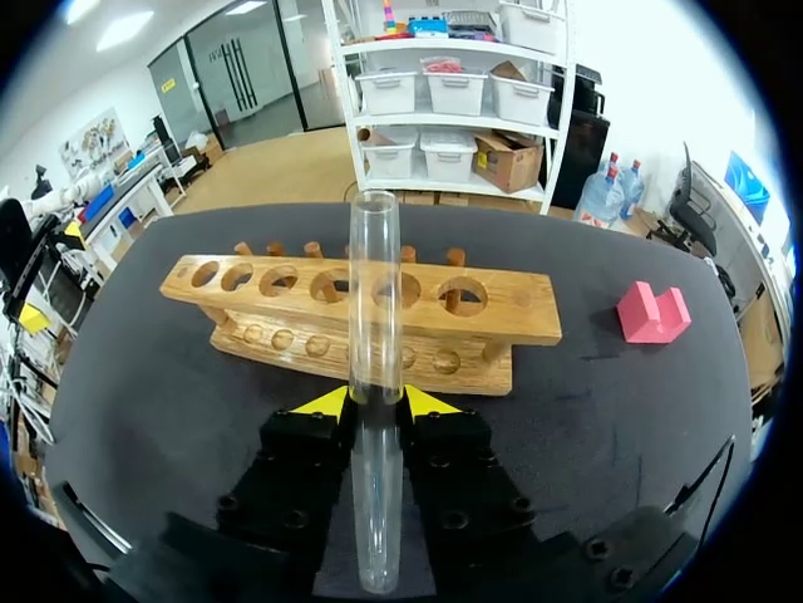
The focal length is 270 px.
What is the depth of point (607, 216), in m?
1.058
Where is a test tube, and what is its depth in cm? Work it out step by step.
Location: (374, 273)
Opposite edges: (349, 392), (402, 392)
Span in pixels = 402 - 349 = 53 px
True span ≈ 2.0 cm
Distance = focal length · true span / span in pixels = 270 · 2.0 / 53 = 10.2 cm
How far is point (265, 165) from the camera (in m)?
2.328
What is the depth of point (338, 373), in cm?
17.1
